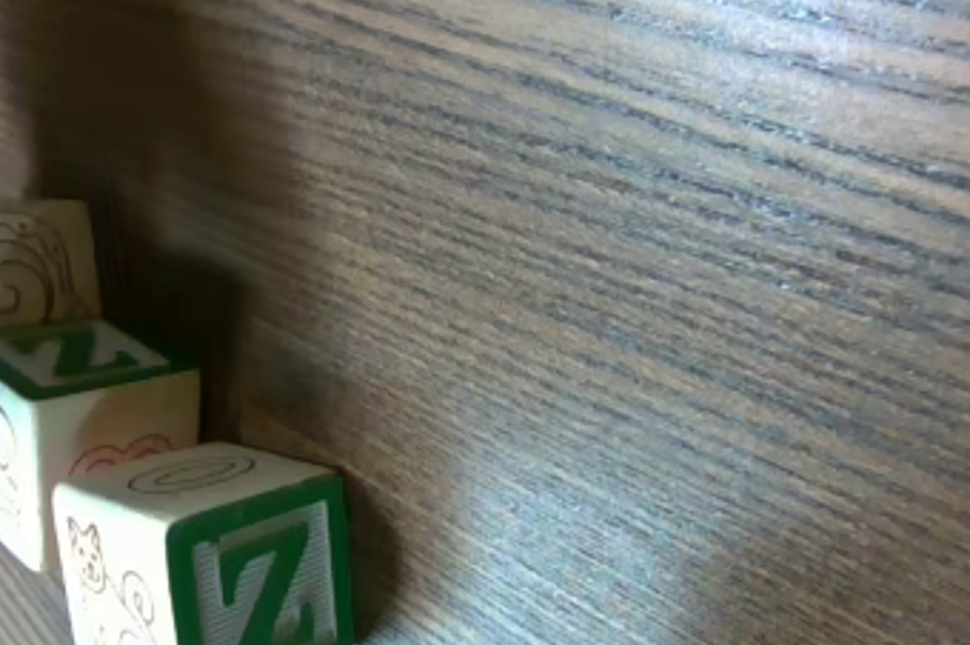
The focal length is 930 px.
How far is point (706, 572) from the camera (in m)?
0.099
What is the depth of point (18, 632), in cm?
24.0
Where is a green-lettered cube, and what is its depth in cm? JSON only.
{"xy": [201, 529], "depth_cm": 11.9}
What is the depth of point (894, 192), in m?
0.078
